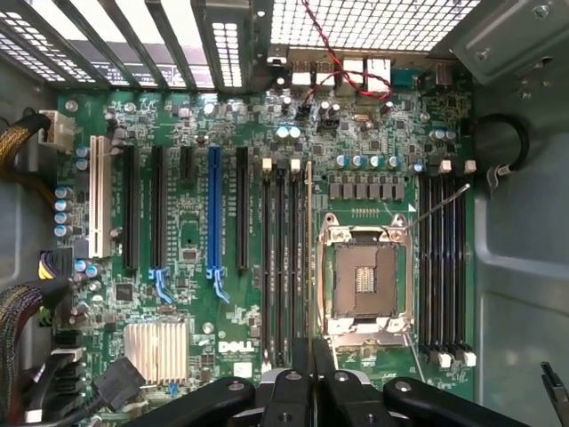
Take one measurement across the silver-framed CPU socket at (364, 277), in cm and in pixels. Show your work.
Physical size ≈ 8.8 cm
Edge pixels: (364, 226), (365, 341)
Size in pixels = √((365 - 364)² + (341 - 226)²) = 115 px
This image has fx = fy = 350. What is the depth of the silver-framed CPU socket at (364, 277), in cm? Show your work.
Depth = focal length × physical size / size in pixels = 350 × 8.8 / 115 = 26.8 cm
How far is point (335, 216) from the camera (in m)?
0.274
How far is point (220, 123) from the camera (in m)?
0.268
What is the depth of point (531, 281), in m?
0.229
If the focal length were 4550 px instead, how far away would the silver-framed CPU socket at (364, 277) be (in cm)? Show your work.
Depth = focal length × physical size / size in pixels = 4550 × 8.8 / 115 = 348.2 cm
